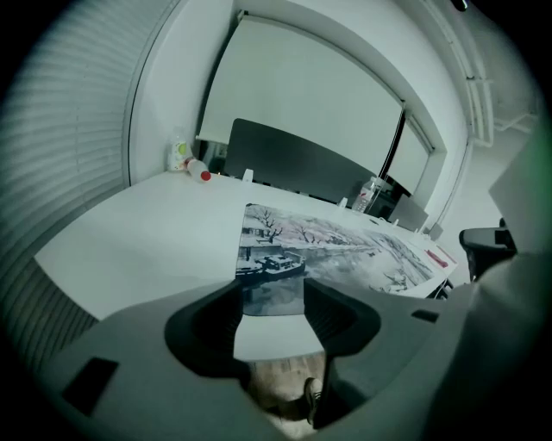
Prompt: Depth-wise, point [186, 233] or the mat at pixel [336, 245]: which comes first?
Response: Point [186, 233]

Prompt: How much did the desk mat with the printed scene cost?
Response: Can't tell from the photo.

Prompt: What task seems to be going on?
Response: A gripper is held open over a white desk, perhaps about to handle something, but the exact task isn't clear.

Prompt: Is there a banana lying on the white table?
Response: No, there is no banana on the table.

